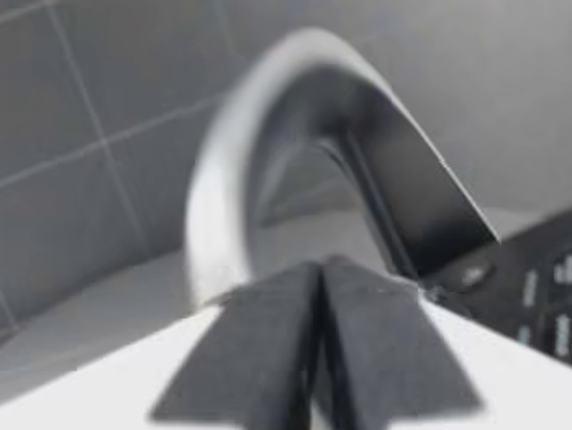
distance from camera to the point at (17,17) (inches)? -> 12.5
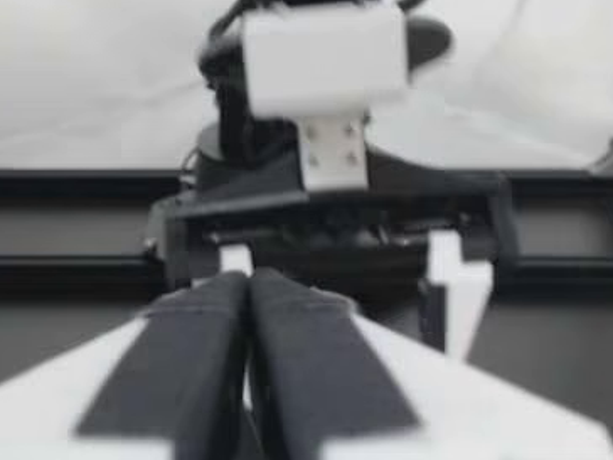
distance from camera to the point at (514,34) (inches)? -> 35.1
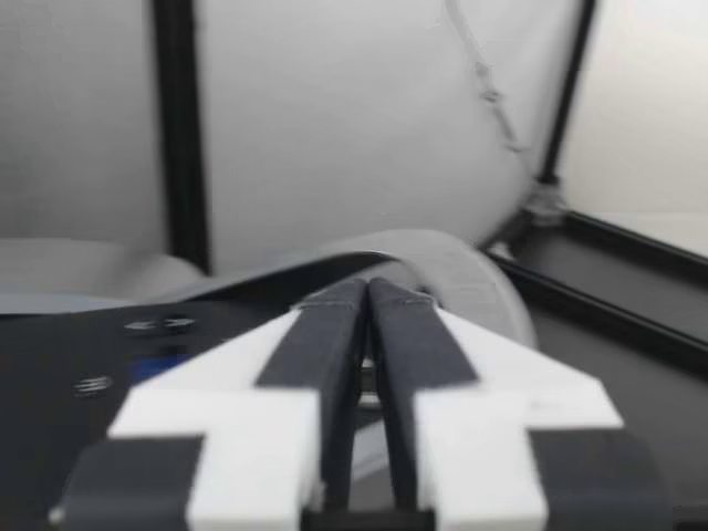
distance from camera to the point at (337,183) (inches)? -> 20.5
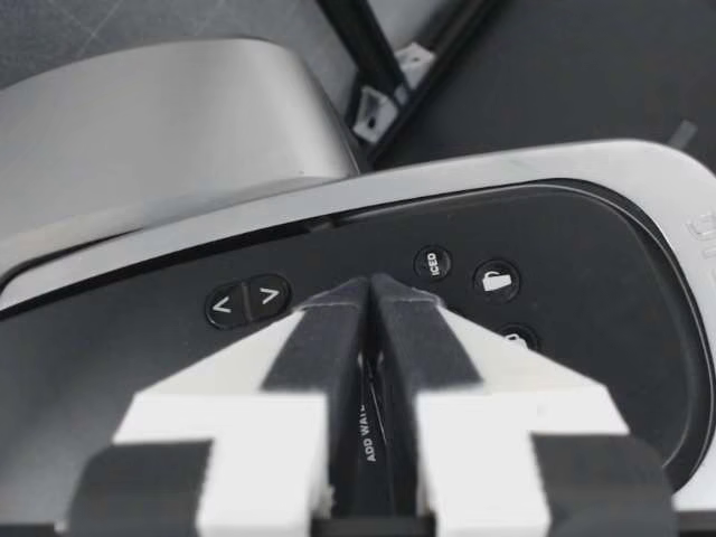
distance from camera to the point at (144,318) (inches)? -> 6.9
